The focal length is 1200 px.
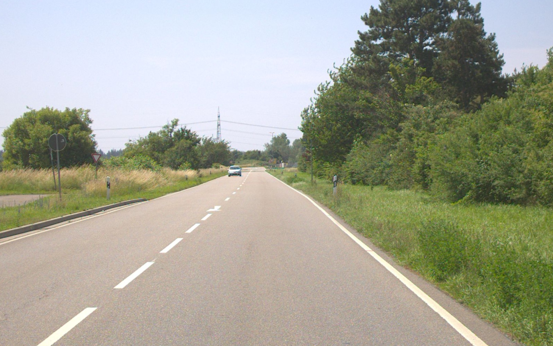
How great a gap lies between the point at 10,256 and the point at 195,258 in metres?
3.77

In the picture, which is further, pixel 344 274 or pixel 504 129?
pixel 504 129

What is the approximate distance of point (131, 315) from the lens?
12.1m

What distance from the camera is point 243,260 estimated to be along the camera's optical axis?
62.4 feet

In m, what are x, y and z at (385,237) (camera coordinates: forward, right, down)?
(23.44, 2.14, 1.26)

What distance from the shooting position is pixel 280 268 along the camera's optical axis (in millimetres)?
17432

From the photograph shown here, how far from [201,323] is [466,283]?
12.7 ft

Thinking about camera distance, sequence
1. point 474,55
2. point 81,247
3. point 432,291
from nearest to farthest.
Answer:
point 432,291 → point 81,247 → point 474,55

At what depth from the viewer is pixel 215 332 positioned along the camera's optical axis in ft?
35.6

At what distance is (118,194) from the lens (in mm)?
49593

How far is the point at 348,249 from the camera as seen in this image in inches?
831

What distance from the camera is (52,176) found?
74492 millimetres

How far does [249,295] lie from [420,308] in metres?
2.21

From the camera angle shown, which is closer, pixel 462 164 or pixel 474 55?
pixel 462 164

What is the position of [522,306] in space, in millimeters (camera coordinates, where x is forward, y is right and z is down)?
(11070, 2273, 1227)

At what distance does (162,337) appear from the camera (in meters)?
10.6

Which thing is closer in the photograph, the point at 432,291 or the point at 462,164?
the point at 432,291

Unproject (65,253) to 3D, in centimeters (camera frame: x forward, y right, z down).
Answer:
(2132, -375, 141)

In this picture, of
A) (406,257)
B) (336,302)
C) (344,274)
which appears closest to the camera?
(336,302)

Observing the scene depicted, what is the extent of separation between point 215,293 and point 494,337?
14.9ft

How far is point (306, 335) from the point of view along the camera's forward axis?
34.8ft

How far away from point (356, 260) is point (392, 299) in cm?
545

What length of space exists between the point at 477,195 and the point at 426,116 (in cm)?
2913
